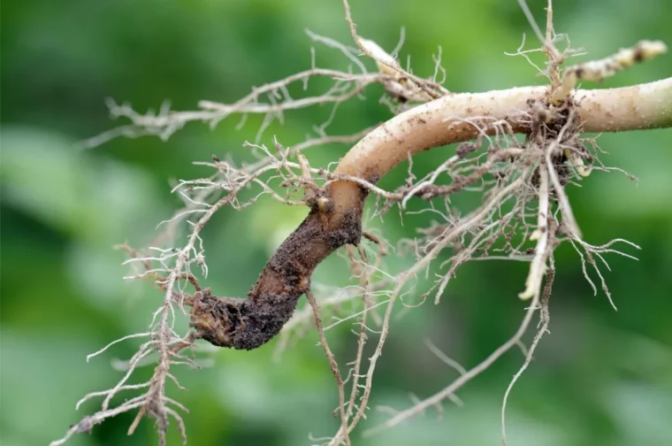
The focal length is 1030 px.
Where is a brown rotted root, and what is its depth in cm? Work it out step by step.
Position in the image: (277, 280)
Endpoints: (210, 342), (363, 195)
Apparent span = √((363 − 210)² + (342 − 195)²) = 212 px
True span ≈ 4.0 cm
Distance = focal length × true span / apparent span = 1030 × 4.0 / 212 = 19.4 cm
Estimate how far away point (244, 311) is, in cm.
19.4
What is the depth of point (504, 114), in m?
0.194
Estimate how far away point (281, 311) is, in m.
0.194
